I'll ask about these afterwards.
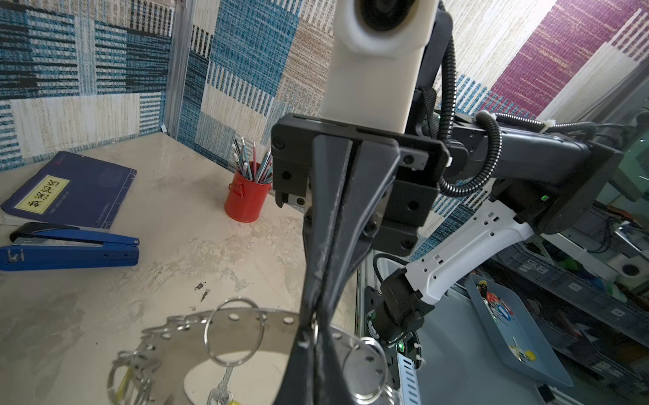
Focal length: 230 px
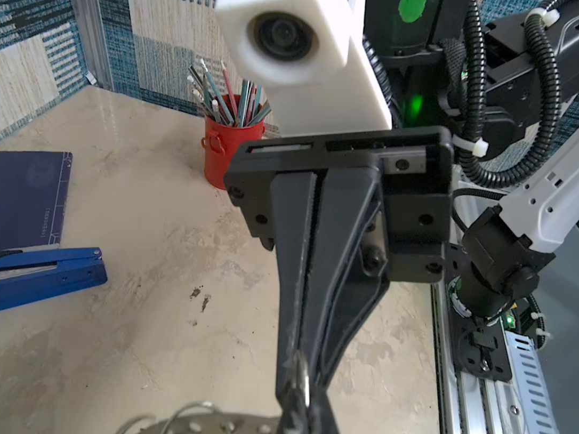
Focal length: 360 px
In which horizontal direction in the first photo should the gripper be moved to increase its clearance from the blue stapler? right
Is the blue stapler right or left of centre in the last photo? left
